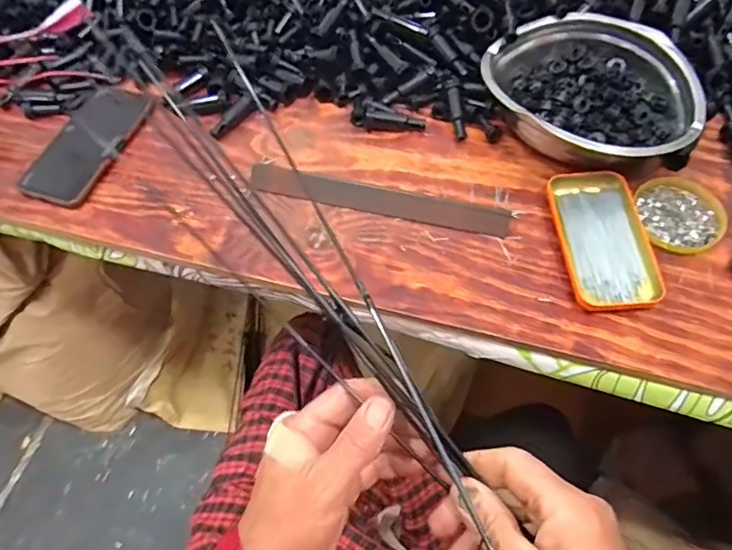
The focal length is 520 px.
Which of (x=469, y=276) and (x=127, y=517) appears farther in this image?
(x=127, y=517)

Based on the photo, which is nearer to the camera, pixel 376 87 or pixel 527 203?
pixel 527 203

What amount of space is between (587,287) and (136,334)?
3.143 ft

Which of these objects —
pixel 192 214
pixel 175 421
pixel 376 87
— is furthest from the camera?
pixel 175 421

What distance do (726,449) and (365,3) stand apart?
1.06 m

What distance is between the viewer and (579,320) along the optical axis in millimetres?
466

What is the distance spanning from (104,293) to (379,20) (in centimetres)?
70.7

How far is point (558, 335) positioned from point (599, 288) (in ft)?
0.22

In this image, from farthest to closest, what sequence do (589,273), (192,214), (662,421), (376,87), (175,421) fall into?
(175,421) > (662,421) > (376,87) > (192,214) > (589,273)

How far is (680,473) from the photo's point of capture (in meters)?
1.05

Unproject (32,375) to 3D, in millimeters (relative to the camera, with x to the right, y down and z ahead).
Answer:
(-652, 196, 1018)

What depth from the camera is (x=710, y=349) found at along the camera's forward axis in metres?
0.45

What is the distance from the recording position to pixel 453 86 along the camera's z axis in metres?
0.58

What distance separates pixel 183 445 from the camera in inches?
47.51

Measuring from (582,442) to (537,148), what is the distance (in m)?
0.77

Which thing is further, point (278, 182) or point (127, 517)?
point (127, 517)

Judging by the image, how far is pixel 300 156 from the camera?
575mm

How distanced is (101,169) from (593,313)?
52.4 cm

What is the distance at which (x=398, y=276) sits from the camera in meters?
0.49

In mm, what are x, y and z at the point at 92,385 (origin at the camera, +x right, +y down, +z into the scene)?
(-585, 237, 1116)

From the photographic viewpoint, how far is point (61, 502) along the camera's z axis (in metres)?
1.16

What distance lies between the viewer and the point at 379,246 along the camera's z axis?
0.51m

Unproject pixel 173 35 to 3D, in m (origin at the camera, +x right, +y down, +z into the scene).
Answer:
(-0.234, -0.292, 0.635)
